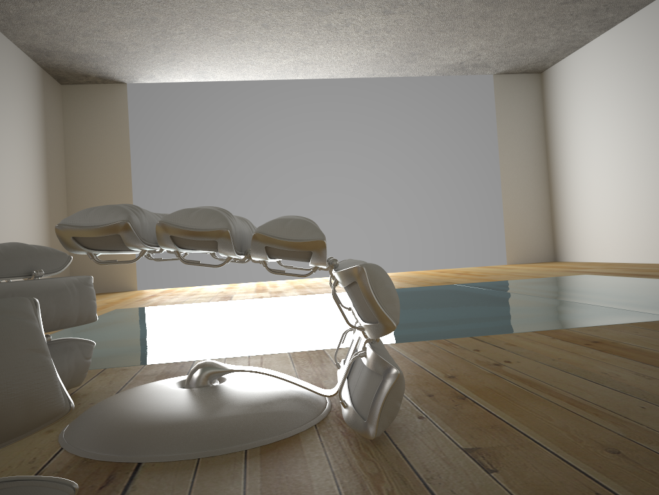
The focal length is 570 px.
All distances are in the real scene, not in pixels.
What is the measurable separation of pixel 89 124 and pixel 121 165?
0.61 metres

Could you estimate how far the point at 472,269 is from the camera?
6570mm

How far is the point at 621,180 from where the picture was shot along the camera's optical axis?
593 centimetres

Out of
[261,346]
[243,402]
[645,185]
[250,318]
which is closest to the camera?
[243,402]

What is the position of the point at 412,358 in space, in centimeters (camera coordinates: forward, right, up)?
(165, 24, -37)

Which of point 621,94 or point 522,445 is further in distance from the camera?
point 621,94

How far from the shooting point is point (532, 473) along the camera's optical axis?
0.79 meters

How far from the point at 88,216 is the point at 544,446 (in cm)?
82

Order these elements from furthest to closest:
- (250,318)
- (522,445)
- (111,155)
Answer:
(111,155)
(250,318)
(522,445)

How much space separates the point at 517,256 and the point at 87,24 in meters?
5.49

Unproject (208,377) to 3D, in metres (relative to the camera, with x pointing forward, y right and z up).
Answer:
(1.18, -0.25, -0.30)

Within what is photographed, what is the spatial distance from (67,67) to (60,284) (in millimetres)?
5509

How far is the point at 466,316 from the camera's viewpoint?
2.49 metres

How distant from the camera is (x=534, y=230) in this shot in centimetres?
733

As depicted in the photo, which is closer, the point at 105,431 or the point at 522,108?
the point at 105,431

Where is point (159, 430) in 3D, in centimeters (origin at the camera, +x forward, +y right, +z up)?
(99, -29, -35)

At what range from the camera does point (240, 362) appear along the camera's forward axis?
1.76m

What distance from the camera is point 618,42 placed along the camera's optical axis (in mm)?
5857

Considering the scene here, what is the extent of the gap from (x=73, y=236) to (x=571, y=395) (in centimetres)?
100

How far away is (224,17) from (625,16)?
3915mm

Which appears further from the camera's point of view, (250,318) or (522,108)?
(522,108)

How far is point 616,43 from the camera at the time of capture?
5.90 meters

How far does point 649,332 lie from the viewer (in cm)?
183
